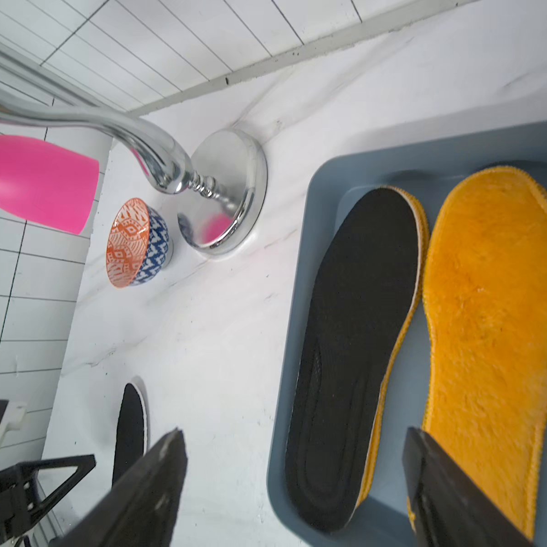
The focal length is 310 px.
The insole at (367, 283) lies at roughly 0.232 meters from the camera.
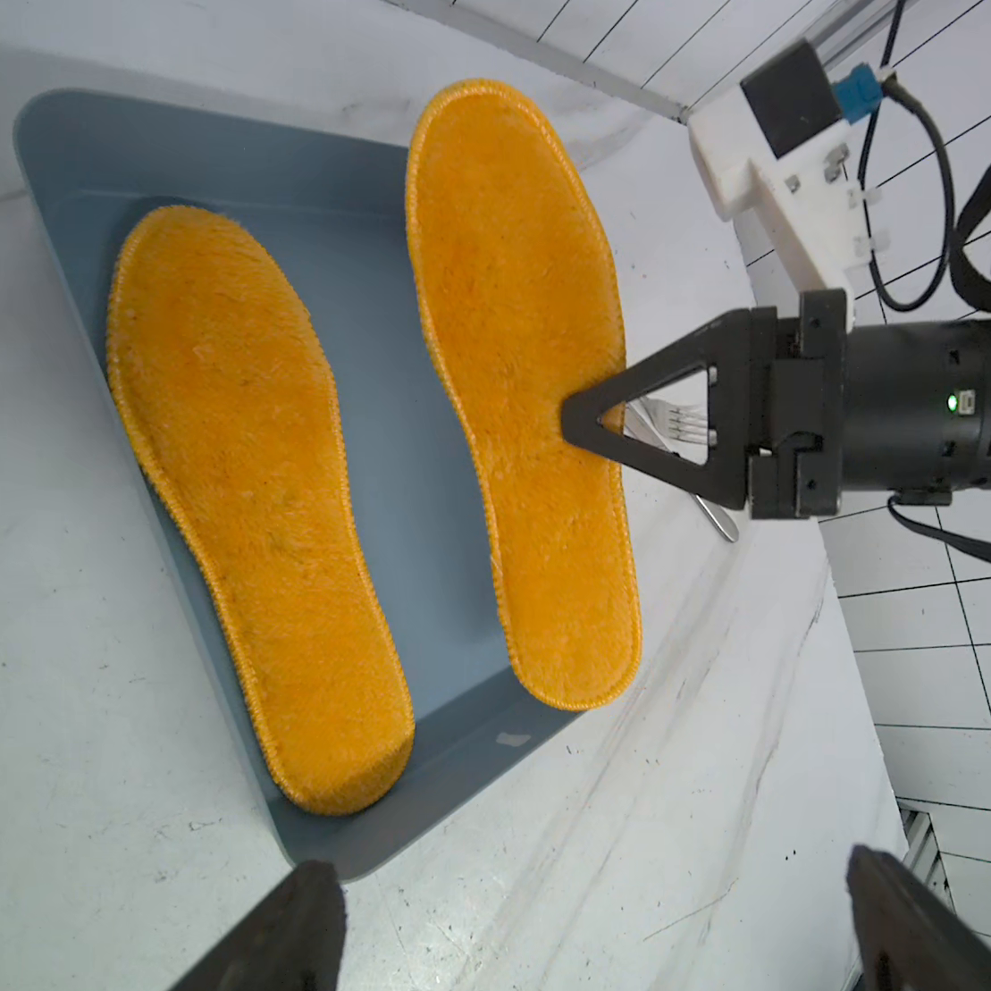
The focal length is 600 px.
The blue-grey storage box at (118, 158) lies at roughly 0.221 meters from the camera.
